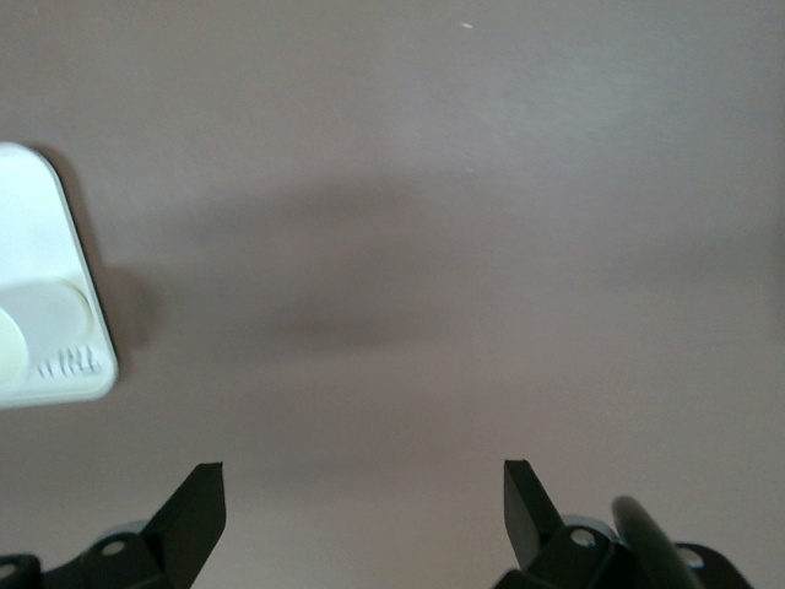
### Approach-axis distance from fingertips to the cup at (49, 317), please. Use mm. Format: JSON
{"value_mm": 213}

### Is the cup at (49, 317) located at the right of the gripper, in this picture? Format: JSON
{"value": false}

